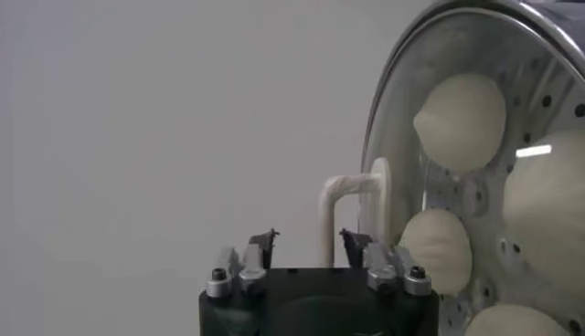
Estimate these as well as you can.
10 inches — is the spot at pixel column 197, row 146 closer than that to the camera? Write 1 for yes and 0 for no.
0
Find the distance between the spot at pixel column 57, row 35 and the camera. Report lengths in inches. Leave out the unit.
21.3
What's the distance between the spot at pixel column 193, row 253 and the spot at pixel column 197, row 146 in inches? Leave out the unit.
7.4
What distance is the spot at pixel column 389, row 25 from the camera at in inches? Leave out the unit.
23.4
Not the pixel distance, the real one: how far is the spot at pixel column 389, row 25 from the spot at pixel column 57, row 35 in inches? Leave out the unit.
24.6
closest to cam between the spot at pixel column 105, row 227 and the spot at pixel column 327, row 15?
spot at pixel column 105, row 227
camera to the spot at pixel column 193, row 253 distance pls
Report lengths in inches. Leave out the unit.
20.4
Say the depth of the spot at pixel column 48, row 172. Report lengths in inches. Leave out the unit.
20.1
